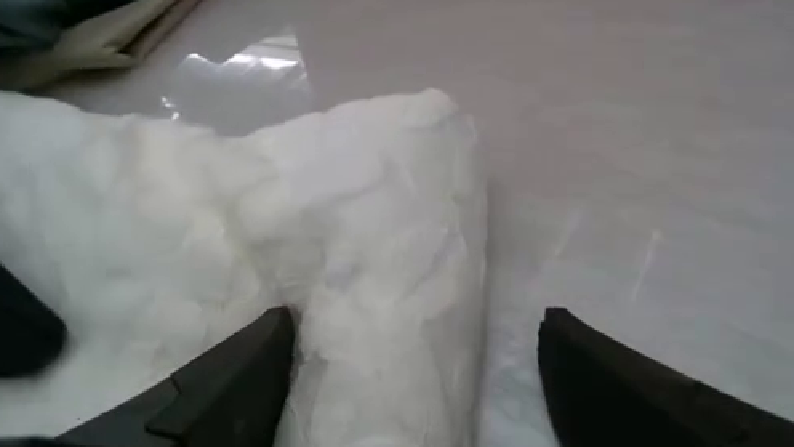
fingertips to the white cloth at (164, 225) along approach axis (metres): 0.02
Image vertical correction to aim the gripper at the white cloth at (164, 225): up
gripper lateral delta to the white cloth at (164, 225) (metres): left by 0.06
